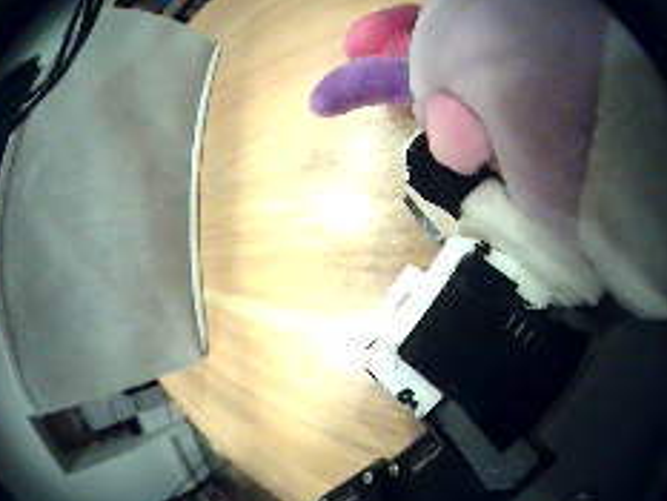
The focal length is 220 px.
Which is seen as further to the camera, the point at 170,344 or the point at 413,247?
the point at 170,344

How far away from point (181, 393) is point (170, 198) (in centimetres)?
26.7

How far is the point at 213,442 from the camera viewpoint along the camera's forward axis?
0.592ft

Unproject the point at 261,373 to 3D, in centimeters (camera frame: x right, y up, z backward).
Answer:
(-4.6, -7.8, -11.9)

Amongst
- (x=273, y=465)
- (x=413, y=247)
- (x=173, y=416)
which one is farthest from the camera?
(x=173, y=416)

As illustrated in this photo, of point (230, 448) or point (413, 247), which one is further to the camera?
point (230, 448)

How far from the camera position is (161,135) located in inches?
4.78

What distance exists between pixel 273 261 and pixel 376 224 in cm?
5.7

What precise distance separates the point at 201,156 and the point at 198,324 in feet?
0.454

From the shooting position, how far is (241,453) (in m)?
0.146

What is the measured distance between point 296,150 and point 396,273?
7.5 cm

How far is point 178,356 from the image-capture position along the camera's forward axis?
130mm

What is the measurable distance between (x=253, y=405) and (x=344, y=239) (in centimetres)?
13.9

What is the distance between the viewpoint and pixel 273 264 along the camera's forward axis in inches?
4.33

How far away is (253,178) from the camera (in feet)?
0.385

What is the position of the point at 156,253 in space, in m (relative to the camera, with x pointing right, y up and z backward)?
(-0.123, 0.002, -0.122)

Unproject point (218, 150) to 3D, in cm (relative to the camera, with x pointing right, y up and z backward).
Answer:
(-8.0, 7.5, -13.7)

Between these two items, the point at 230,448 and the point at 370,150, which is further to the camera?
the point at 230,448

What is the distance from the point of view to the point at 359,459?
0.084 meters

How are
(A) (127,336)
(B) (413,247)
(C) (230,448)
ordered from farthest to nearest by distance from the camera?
(C) (230,448) > (A) (127,336) > (B) (413,247)

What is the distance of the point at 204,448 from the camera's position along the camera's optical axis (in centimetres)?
201.0

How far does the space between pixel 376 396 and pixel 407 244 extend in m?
0.067

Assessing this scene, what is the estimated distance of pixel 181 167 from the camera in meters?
0.139
